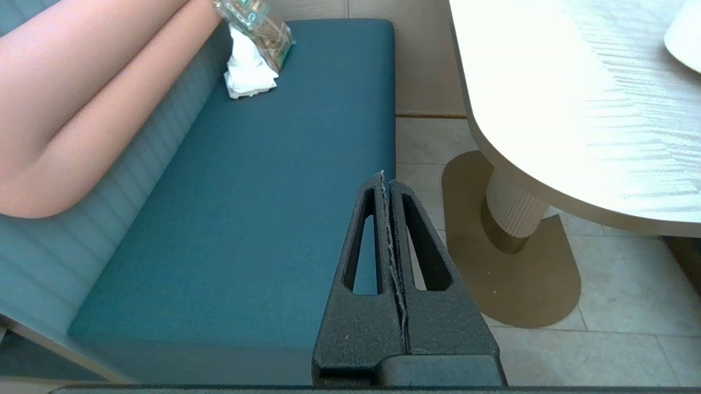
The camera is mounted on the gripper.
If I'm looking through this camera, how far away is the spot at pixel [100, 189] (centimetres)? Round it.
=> The depth is 66 cm.
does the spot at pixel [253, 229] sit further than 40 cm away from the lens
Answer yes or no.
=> yes
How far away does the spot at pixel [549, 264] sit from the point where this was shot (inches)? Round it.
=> I'd say 45 in.
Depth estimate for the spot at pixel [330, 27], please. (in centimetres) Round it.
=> I'd estimate 129 cm.
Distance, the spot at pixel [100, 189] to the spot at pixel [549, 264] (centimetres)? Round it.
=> It's about 123 cm.
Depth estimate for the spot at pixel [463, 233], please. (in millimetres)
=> That's 1224 mm.
